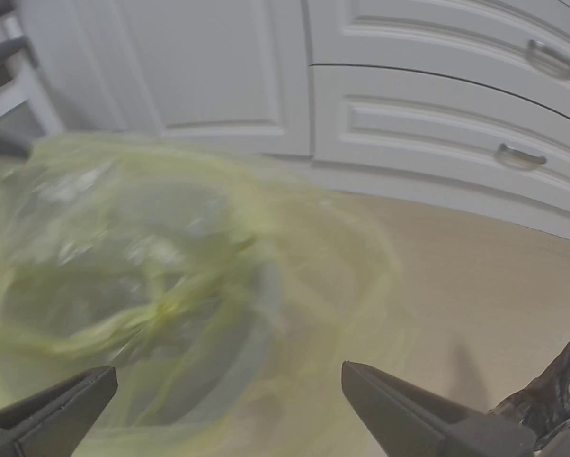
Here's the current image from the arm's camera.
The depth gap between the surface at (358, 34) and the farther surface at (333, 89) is 7.2 centimetres.
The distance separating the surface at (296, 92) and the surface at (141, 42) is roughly 31.7 centimetres.
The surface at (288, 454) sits 22.2 centimetres from the camera.
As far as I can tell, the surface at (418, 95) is 36.3 centimetres from the camera.
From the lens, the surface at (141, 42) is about 35.8 centimetres away.
